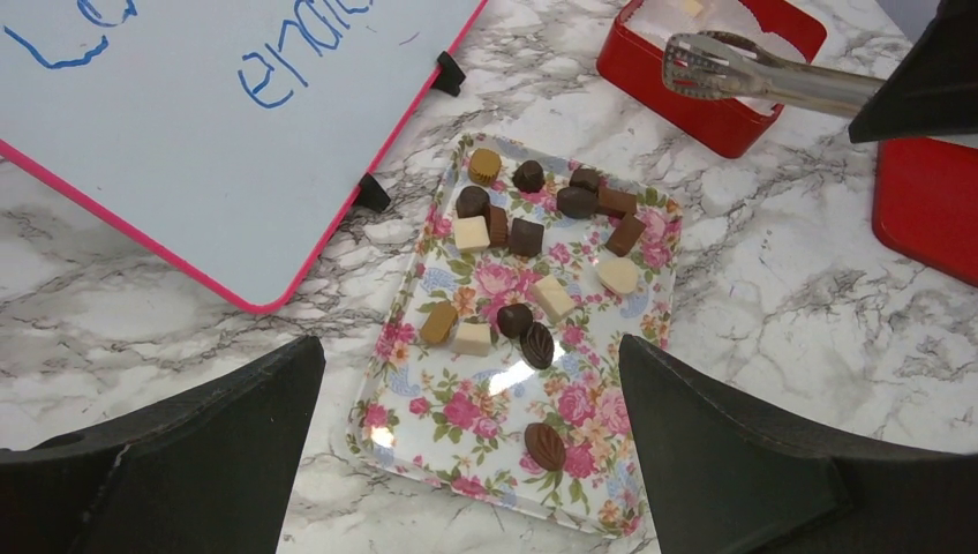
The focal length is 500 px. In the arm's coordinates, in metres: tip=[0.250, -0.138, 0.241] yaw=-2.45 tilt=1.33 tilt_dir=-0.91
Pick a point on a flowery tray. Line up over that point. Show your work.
Flowery tray: pixel (446, 409)
Spot straight below the gripper: (432, 451)
Error right in the picture ≈ 0.009 m
Error up in the picture ≈ 0.029 m
Picture right, in the arm's axes = (cos(yaw), sin(yaw)) = (cos(-2.45), sin(-2.45)) = (-0.770, -0.638)
Picture up, in the arm's axes = (-sin(yaw), cos(yaw)) = (0.638, -0.770)
Move = error right × picture right + error up × picture up = 0.009 × (-0.770, -0.638) + 0.029 × (0.638, -0.770) = (0.012, -0.028) m
New position = tip + move = (0.250, -0.138) + (0.012, -0.028) = (0.262, -0.166) m
Length of the move = √(0.012² + (-0.028)²) = 0.030 m
Lined up already (within 0.02 m)? 0.030 ≥ 0.02, so no
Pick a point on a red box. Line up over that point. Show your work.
Red box: pixel (721, 121)
Spot straight below the gripper: (432, 451)
Error right in the picture ≈ 0.261 m
Error up in the picture ≈ 0.304 m
Picture right, in the arm's axes = (cos(yaw), sin(yaw)) = (cos(-2.45), sin(-2.45)) = (-0.770, -0.638)
Picture up, in the arm's axes = (-sin(yaw), cos(yaw)) = (0.638, -0.770)
Move = error right × picture right + error up × picture up = 0.261 × (-0.770, -0.638) + 0.304 × (0.638, -0.770) = (-0.007, -0.401) m
New position = tip + move = (0.250, -0.138) + (-0.007, -0.401) = (0.243, -0.539) m
Length of the move = √((-0.007)² + (-0.401)²) = 0.401 m
Lined up already (within 0.02 m)? 0.401 ≥ 0.02, so no
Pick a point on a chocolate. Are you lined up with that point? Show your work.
Chocolate: pixel (538, 339)
Spot straight below the gripper: (432, 451)
Error right in the picture ≈ 0.074 m
Error up in the picture ≈ 0.080 m
Picture right, in the arm's axes = (cos(yaw), sin(yaw)) = (cos(-2.45), sin(-2.45)) = (-0.770, -0.638)
Picture up, in the arm's axes = (-sin(yaw), cos(yaw)) = (0.638, -0.770)
Move = error right × picture right + error up × picture up = 0.074 × (-0.770, -0.638) + 0.080 × (0.638, -0.770) = (-0.006, -0.109) m
New position = tip + move = (0.250, -0.138) + (-0.006, -0.109) = (0.244, -0.247) m
Length of the move = √((-0.006)² + (-0.109)²) = 0.109 m
Lined up (within 0.02 m)? 0.109 ≥ 0.02, so no
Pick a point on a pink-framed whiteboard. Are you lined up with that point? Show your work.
Pink-framed whiteboard: pixel (205, 120)
Spot straight below the gripper: (432, 451)
Error right in the picture ≈ -0.154 m
Error up in the picture ≈ 0.177 m
Picture right, in the arm's axes = (cos(yaw), sin(yaw)) = (cos(-2.45), sin(-2.45)) = (-0.770, -0.638)
Picture up, in the arm's axes = (-sin(yaw), cos(yaw)) = (0.638, -0.770)
Move = error right × picture right + error up × picture up = -0.154 × (-0.770, -0.638) + 0.177 × (0.638, -0.770) = (0.232, -0.038) m
New position = tip + move = (0.250, -0.138) + (0.232, -0.038) = (0.482, -0.176) m
Length of the move = √(0.232² + (-0.038)²) = 0.235 m
Lined up (within 0.02 m)? 0.235 ≥ 0.02, so no
